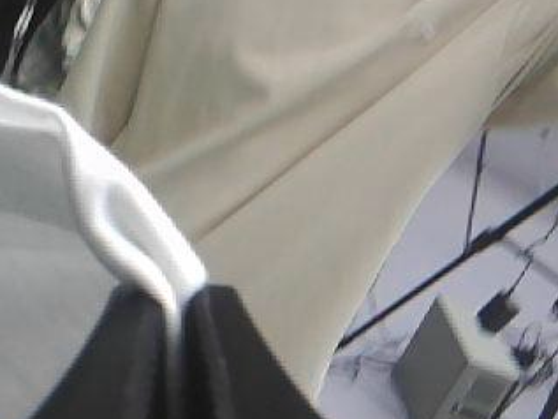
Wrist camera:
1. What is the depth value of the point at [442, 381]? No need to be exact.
264 centimetres
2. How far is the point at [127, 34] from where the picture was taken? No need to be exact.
86 centimetres
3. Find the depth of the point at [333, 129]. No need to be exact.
84 centimetres
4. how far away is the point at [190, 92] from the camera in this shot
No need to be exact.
84 centimetres
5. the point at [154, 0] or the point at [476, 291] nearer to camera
the point at [154, 0]
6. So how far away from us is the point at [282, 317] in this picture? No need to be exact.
91 centimetres
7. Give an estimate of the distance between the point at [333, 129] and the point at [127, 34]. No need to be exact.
23 centimetres
